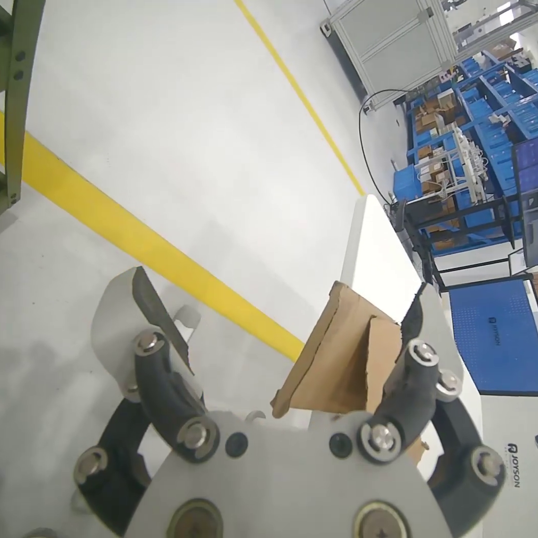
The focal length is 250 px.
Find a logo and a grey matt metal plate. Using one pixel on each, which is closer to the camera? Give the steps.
Logo: at (491, 320), depth: about 304.7 cm
Grey matt metal plate: at (287, 486), depth: about 5.1 cm
Comparison: 5.1 < 304.7
Answer: grey matt metal plate
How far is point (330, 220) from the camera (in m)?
1.52
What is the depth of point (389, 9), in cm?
191.8
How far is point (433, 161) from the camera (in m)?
3.14
